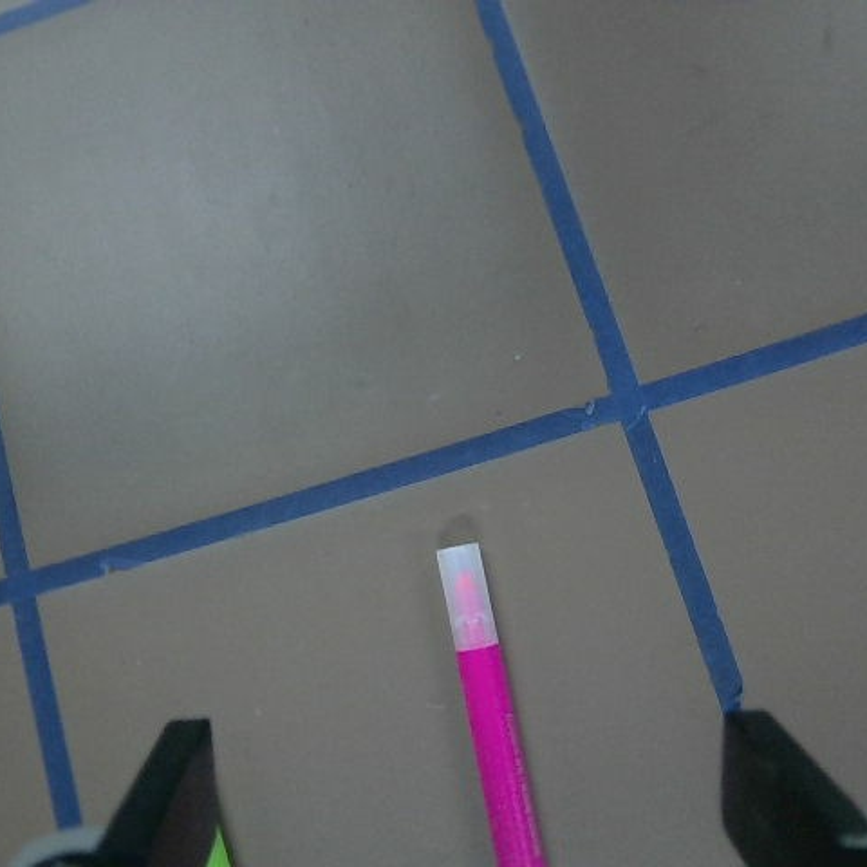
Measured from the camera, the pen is 27.9 cm away.
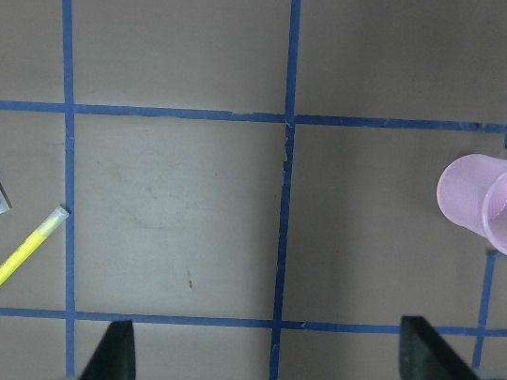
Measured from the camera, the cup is 39.9 cm away.
